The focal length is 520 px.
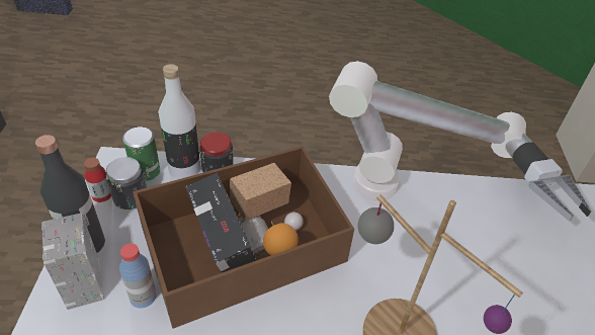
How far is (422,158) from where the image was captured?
8.724 ft

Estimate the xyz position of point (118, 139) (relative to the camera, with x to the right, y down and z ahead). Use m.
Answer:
(-0.864, -0.141, 2.644)

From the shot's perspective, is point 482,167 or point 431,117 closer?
point 431,117

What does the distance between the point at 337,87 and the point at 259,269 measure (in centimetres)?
40.3

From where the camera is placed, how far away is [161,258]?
1.138m

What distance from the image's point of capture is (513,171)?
2.626 metres

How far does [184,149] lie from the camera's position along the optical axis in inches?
48.20

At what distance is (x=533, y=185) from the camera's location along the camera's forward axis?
1.207 metres

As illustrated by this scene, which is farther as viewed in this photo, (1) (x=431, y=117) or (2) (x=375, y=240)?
(1) (x=431, y=117)

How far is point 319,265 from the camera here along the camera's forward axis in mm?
1110

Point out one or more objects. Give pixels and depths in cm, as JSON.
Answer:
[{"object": "can", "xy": [143, 151], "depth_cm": 121.1}, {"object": "ball", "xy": [375, 226], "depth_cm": 89.1}, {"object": "box", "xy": [72, 260], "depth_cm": 95.9}, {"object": "bottle", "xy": [137, 276], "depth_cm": 98.5}]

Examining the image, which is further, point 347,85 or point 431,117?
point 431,117

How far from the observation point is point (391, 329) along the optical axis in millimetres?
1032

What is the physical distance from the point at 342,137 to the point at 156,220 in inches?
65.63

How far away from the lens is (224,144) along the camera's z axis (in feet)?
4.100

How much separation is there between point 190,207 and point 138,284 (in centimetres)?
24.4

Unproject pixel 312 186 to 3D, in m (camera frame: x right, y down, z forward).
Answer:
(0.036, 0.044, 1.220)

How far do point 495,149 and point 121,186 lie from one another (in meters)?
0.926
